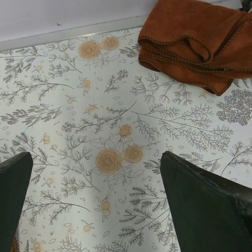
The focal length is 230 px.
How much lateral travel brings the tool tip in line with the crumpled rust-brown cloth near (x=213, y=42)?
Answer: 0.174 m right.
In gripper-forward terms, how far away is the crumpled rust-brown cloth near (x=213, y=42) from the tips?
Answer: 0.230 m.
